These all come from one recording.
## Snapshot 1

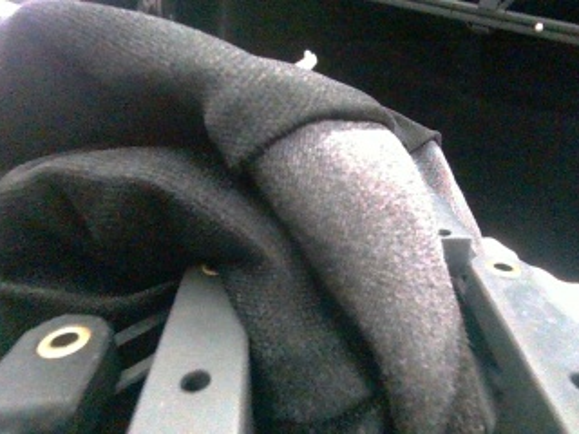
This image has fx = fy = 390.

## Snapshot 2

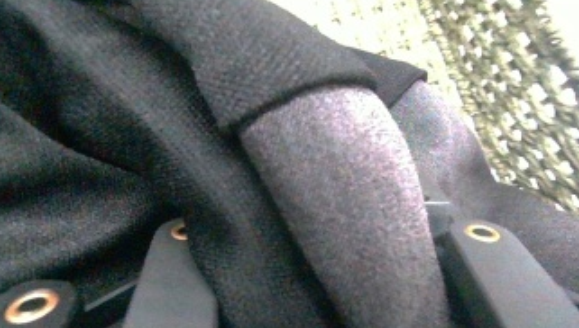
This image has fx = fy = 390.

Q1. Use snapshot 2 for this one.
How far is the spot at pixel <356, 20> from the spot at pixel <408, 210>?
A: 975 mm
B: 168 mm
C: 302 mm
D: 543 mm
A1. B

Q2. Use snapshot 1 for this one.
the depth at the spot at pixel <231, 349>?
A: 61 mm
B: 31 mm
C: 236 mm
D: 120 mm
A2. A

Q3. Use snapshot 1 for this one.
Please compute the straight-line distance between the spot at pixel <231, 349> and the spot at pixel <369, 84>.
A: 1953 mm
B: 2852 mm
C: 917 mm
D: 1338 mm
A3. D

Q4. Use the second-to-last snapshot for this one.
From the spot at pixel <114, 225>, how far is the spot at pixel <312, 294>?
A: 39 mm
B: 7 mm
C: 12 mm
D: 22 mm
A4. A

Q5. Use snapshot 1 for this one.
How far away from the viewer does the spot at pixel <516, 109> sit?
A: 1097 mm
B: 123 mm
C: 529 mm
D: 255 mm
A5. A

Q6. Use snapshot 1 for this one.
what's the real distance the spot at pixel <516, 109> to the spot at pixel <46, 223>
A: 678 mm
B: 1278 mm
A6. B

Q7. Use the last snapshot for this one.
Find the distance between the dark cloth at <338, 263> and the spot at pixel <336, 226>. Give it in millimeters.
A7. 6 mm

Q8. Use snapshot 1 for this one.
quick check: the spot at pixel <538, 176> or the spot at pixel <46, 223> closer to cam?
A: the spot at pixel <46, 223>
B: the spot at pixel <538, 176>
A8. A

